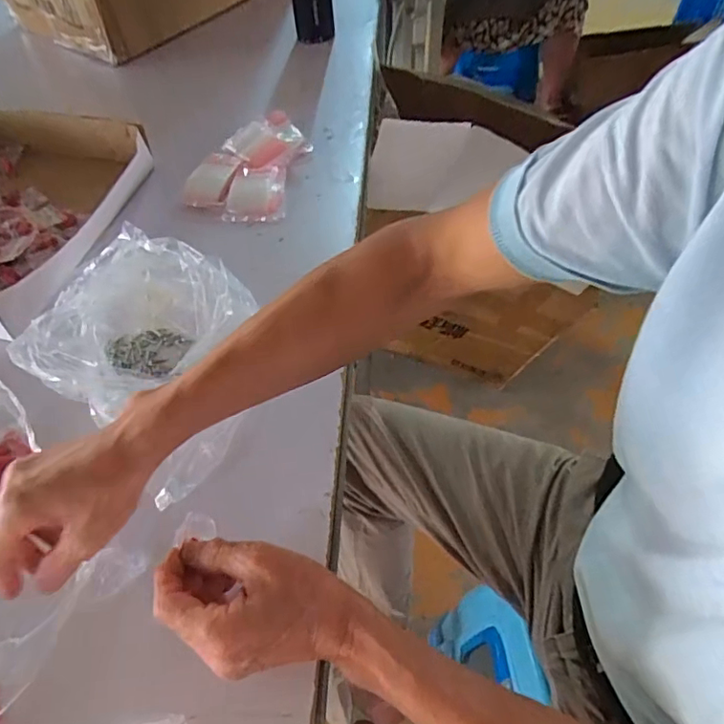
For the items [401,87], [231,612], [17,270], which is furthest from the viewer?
[401,87]

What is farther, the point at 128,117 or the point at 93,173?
the point at 128,117

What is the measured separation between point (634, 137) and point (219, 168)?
55.8 cm

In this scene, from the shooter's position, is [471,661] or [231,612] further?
[471,661]

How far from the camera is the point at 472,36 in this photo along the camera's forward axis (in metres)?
1.99

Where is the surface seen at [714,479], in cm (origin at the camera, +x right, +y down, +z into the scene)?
(18.2, 6.3, 30.1)

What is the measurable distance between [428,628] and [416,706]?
81.7cm

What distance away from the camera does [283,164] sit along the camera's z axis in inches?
28.21

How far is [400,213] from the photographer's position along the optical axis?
104.8cm

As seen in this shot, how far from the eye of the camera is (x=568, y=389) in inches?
58.61

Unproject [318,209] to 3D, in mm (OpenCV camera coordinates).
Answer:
(-57, -182, 674)

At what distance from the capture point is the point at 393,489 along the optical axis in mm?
657

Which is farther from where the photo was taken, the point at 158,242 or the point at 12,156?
the point at 12,156

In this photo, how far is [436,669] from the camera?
0.31m

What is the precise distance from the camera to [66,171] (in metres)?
0.80

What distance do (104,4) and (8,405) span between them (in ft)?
2.53

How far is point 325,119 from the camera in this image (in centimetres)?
82.7

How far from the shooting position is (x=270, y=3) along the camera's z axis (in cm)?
125.4

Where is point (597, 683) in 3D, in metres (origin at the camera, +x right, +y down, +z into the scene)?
(0.173, 0.240, 0.405)

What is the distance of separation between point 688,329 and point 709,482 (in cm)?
8.3

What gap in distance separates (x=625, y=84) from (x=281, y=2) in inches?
59.91

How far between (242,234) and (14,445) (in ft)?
1.14

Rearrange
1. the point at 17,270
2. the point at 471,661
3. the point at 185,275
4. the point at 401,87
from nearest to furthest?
the point at 185,275, the point at 17,270, the point at 471,661, the point at 401,87
